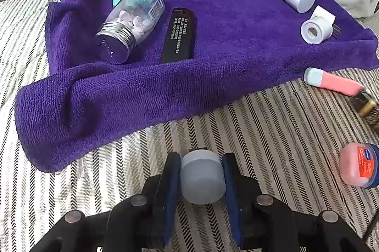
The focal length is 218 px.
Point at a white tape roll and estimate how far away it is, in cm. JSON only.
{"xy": [314, 30], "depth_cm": 20.5}
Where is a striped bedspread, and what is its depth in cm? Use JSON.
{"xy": [274, 127], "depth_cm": 15.1}
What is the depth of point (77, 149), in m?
0.115
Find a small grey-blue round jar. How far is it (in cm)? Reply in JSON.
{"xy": [202, 178], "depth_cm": 10.0}
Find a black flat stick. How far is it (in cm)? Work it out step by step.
Position in the image: (179, 35)
Edge pixels: (166, 35), (195, 38)
Size in pixels = √((195 - 166)² + (38 - 35)²) = 29 px
Real size ≈ 2.4 cm
Depth = focal length · real size / size in pixels = 218 · 2.4 / 29 = 18.0 cm
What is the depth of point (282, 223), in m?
0.064
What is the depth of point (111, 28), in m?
0.138
